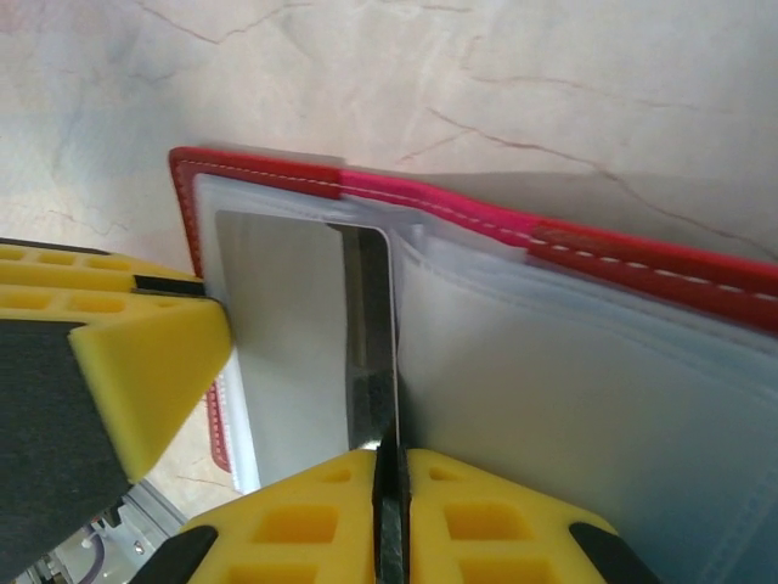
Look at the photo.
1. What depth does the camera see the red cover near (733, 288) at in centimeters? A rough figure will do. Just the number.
6
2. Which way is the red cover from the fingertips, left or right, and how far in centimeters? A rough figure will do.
right: 4
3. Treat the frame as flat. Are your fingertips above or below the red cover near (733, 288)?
below
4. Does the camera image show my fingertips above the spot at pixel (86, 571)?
yes
